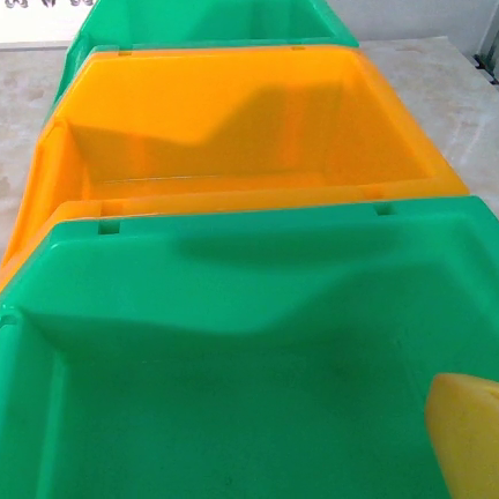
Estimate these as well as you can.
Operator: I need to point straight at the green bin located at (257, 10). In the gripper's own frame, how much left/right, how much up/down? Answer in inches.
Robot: right: 1.6, then up: 2.8
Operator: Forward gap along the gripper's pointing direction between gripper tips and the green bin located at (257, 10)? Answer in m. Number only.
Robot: 0.294
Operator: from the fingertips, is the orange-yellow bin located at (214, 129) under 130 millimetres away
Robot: No.
